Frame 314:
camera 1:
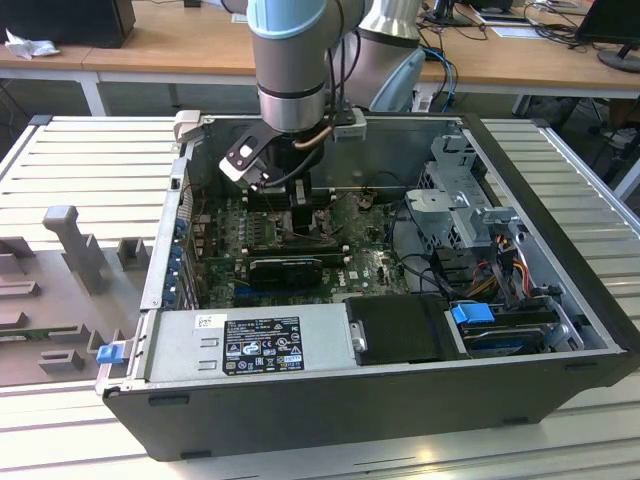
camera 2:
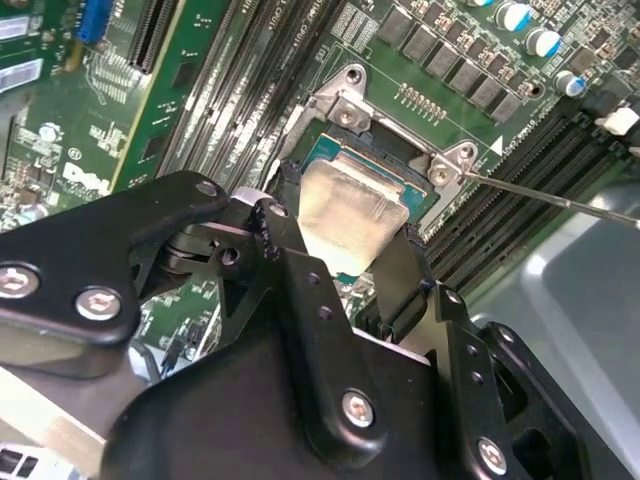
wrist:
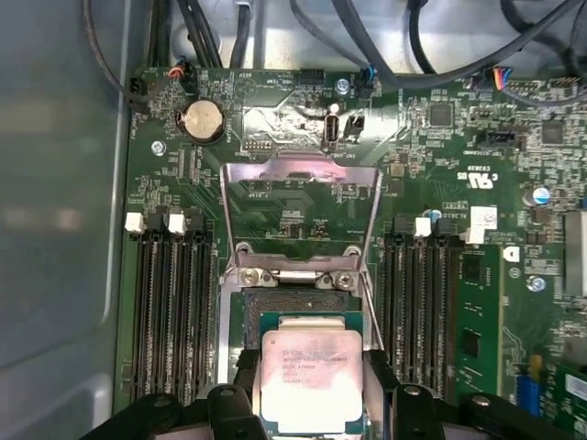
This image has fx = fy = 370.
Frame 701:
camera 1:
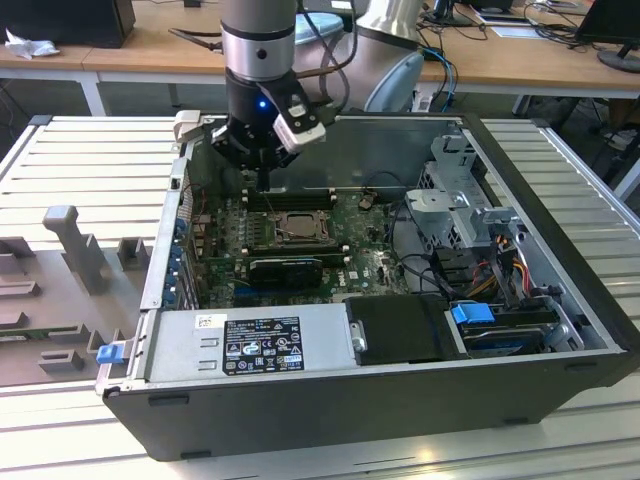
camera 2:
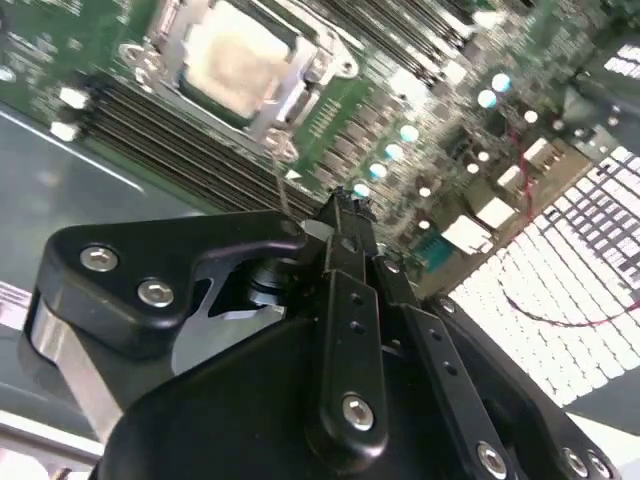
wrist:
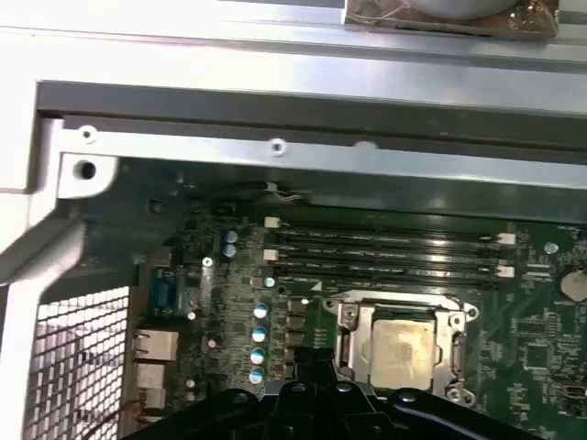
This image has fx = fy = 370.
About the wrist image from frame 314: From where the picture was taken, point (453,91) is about 18.9cm away.
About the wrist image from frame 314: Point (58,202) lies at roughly 13.9cm from the camera.
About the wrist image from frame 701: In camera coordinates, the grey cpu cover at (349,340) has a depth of 23.2cm.
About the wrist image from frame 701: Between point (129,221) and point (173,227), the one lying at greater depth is point (173,227).
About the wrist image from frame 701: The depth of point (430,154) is 9.4cm.
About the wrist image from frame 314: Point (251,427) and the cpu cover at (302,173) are 12.4cm apart.
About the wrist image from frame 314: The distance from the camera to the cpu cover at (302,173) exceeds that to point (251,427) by 9.8cm.
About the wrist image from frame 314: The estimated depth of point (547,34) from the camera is 18.5cm.
